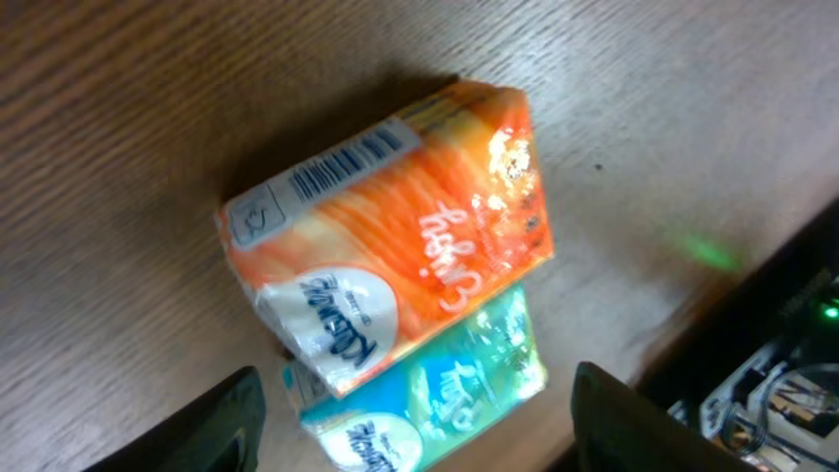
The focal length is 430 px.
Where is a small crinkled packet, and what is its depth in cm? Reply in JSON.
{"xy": [455, 386], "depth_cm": 13.1}
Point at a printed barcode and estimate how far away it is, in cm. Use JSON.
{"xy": [328, 169], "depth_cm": 9.6}
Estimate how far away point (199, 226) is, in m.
0.102
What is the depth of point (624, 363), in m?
0.246
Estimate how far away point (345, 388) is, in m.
0.110
